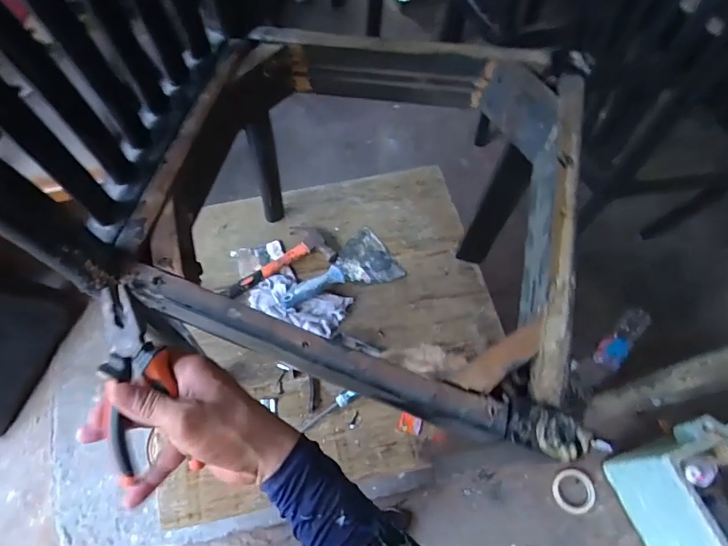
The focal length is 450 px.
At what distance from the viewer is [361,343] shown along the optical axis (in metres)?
0.765

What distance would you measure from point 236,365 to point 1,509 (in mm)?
985

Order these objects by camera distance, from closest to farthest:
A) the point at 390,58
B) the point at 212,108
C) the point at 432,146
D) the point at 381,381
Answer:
the point at 381,381 < the point at 212,108 < the point at 390,58 < the point at 432,146

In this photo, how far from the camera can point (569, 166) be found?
0.418 meters

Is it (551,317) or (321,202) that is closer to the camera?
(551,317)

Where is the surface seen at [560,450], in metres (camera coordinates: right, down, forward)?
(0.132, 0.119, 0.307)

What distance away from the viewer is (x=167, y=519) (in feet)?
2.160

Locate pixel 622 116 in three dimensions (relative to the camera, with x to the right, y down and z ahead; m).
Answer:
(0.543, -0.330, 0.965)

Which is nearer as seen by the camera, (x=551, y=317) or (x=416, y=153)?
(x=551, y=317)

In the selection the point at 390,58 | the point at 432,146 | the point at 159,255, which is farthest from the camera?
the point at 432,146

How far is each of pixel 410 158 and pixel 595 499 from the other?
1194 millimetres

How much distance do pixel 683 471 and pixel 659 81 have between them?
29.57 inches

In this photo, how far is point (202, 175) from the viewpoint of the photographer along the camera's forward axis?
45.2cm

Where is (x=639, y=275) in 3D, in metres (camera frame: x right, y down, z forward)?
(0.804, 0.007, 1.345)

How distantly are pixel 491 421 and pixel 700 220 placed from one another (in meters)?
1.189

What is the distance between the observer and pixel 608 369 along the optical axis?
1.245 meters

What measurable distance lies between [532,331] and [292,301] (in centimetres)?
48.3

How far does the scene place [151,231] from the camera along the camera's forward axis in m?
0.378

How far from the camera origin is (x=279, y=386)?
732mm

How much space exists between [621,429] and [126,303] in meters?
1.232

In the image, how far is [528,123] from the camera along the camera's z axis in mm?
492

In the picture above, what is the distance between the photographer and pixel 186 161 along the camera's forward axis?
16.30 inches

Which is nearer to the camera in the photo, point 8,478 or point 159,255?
point 159,255
